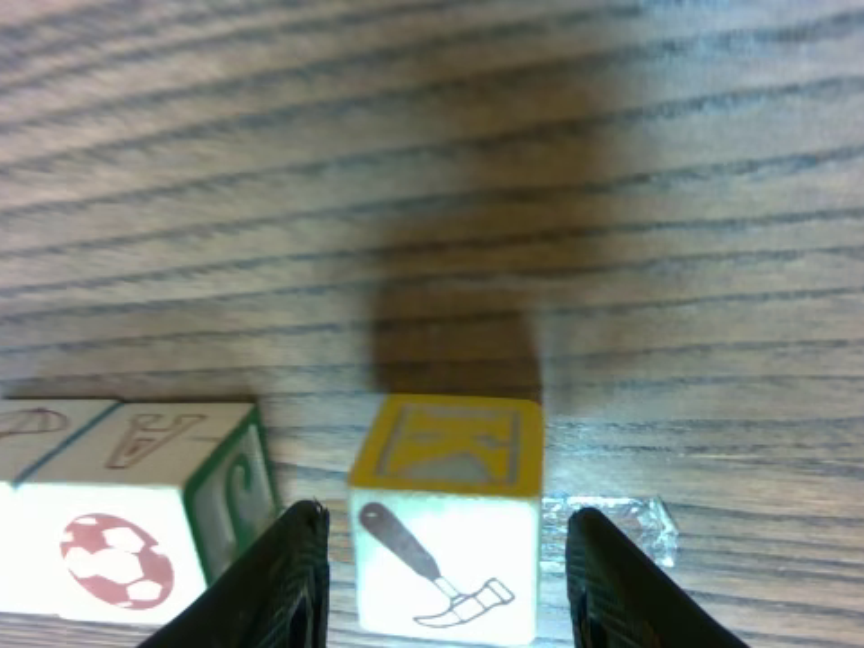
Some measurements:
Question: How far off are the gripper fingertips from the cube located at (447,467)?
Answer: Looks like 1.2 centimetres.

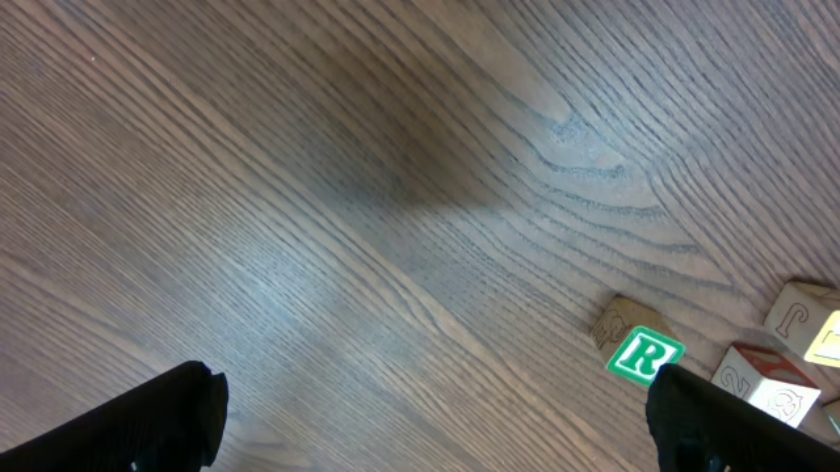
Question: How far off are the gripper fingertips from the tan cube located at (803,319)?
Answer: Looks like 22.4 centimetres.

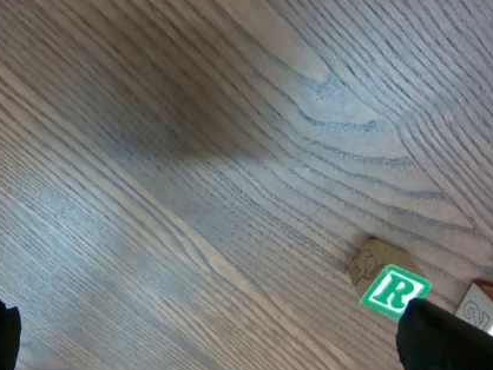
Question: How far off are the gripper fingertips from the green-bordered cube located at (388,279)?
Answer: Looks like 16.3 centimetres.

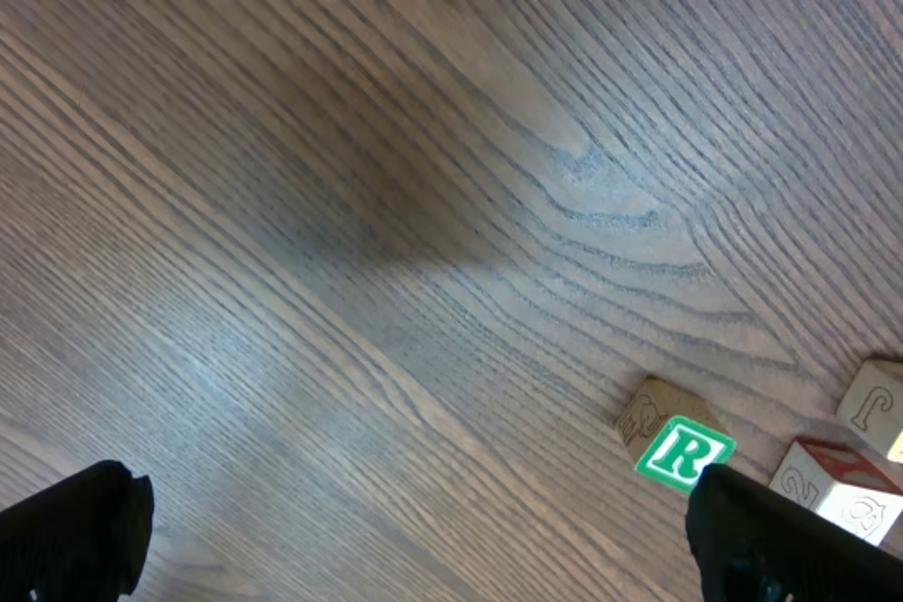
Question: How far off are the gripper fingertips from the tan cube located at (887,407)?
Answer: Looks like 22.4 centimetres.

